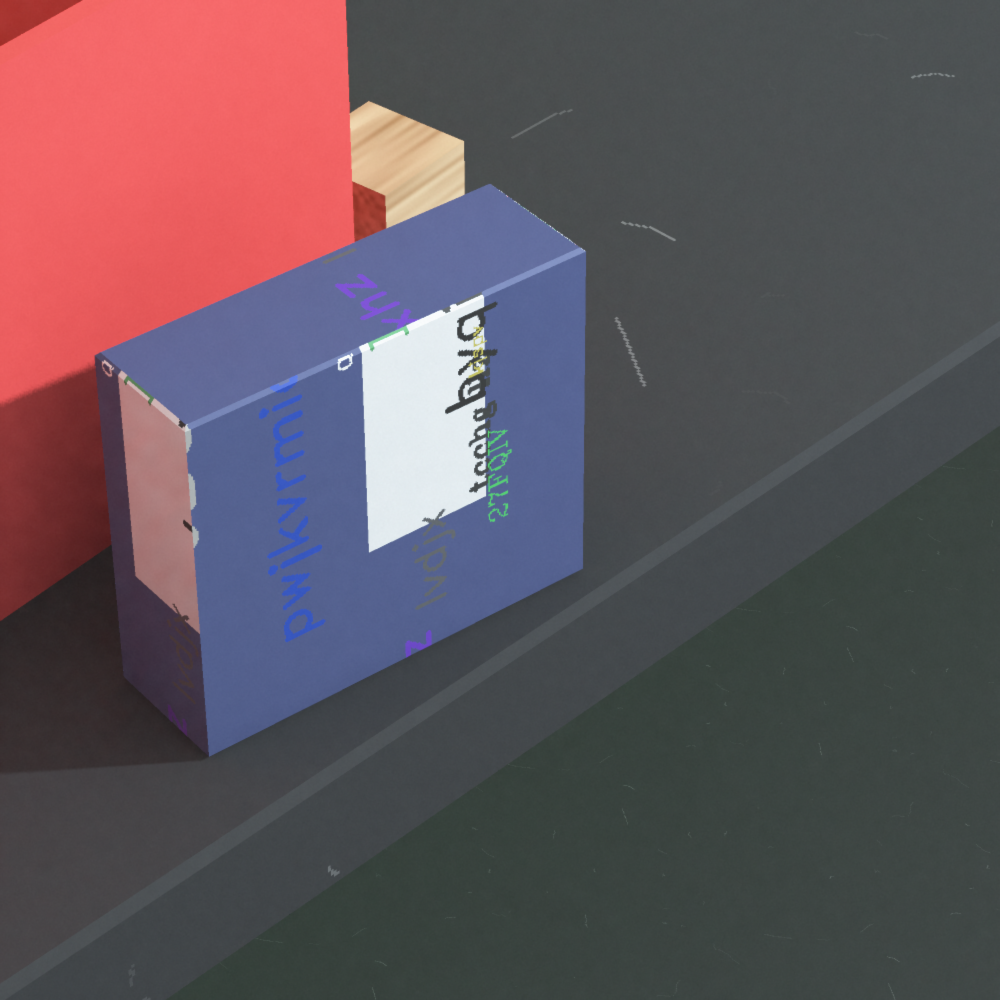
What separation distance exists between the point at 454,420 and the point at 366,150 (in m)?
0.136

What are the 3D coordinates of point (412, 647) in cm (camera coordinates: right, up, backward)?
(-1.7, -2.9, -71.0)

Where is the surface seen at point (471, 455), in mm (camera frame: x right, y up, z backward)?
(-5, 8, -693)

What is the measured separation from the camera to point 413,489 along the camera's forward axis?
2.255 feet

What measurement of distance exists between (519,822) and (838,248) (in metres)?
0.940

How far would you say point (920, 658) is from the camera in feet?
5.995

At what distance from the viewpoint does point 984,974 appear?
1.656m

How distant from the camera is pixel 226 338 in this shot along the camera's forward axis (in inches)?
26.06

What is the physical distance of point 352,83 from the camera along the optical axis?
34.54 inches

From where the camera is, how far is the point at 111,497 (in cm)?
67.8

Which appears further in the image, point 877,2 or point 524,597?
point 877,2

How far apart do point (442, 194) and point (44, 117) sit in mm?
154

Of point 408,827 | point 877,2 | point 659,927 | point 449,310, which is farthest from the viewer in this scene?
point 659,927

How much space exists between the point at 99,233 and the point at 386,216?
0.110 meters

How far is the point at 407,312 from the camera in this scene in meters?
0.668

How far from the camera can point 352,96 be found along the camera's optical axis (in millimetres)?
873

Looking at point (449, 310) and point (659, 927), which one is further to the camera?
point (659, 927)

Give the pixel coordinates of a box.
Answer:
(345, 463)
